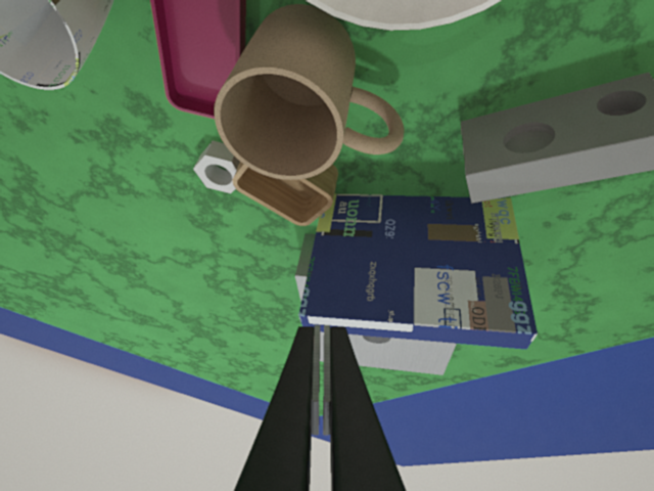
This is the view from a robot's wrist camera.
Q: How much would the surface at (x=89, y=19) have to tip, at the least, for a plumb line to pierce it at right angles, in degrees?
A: 80
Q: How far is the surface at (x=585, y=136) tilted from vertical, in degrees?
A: 0
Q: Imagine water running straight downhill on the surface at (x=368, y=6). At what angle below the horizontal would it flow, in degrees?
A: 57
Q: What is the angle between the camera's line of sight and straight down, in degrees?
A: 52
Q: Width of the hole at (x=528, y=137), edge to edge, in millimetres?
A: 30
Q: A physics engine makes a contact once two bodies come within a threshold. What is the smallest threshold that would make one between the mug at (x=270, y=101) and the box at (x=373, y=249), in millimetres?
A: 90
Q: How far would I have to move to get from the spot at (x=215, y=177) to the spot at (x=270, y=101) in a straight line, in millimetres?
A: 104
